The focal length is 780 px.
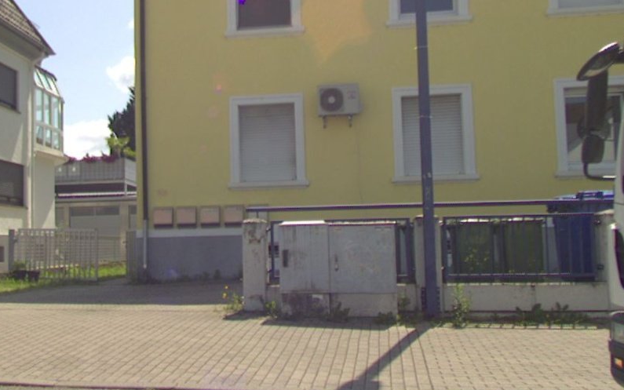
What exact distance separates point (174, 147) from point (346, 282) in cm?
718

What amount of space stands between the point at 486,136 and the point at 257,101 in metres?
4.42

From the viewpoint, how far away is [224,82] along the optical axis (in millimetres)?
15816

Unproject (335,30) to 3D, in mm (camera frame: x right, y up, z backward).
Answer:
(442, 3189, -15843)

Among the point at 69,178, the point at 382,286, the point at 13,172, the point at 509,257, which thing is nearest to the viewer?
the point at 382,286

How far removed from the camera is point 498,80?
51.4 ft

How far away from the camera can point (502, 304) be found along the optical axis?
9860 millimetres

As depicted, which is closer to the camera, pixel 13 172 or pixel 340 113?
pixel 340 113

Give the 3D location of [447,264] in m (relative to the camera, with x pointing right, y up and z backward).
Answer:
(1.61, -0.83, -9.99)

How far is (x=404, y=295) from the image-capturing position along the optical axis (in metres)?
9.91

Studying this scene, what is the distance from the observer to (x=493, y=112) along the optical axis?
15.6 m

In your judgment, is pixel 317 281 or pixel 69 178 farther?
pixel 69 178

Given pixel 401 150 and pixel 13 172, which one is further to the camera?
pixel 13 172

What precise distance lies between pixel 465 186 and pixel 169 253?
19.3 ft

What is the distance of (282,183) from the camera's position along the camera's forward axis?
1558cm

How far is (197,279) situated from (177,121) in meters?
3.15

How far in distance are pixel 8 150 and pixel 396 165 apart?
13309mm

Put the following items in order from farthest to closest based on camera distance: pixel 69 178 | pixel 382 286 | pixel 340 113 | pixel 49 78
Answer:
pixel 69 178, pixel 49 78, pixel 340 113, pixel 382 286

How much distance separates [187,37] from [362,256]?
26.2ft

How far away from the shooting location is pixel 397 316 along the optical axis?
9550mm

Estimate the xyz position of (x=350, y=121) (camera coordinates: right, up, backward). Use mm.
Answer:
(731, 1408, -15686)

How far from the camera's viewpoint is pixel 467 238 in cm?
1056

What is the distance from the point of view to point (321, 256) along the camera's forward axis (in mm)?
9657
